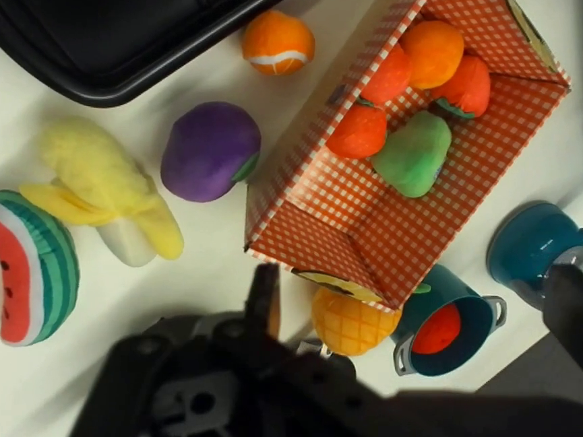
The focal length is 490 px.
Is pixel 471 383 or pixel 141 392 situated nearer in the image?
pixel 141 392

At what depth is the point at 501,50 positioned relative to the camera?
16.70 inches

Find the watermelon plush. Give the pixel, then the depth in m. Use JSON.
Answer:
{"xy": [34, 271], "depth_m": 0.377}

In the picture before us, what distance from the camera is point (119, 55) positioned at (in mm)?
374

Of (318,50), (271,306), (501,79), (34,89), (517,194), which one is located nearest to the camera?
(271,306)

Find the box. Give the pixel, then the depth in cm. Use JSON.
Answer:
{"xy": [478, 155], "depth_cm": 45.8}

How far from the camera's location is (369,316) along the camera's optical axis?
1.612 feet

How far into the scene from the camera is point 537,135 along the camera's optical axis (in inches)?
22.69

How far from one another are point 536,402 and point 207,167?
1.014 feet

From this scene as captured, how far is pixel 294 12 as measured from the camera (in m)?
0.406

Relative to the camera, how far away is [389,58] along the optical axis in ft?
1.304

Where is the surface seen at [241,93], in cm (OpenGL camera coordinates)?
(-4.2, 10.6, -42.1)

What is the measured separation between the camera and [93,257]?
43.9cm

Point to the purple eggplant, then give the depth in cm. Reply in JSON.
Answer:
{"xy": [211, 150], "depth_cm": 37.0}

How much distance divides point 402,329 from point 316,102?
0.269 m

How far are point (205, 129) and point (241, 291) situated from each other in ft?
0.669

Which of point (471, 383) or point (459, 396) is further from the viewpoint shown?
point (471, 383)

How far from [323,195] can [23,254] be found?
0.856 feet

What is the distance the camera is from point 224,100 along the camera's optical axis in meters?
0.418

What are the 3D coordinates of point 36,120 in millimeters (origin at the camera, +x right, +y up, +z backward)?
(-186, 72, -372)
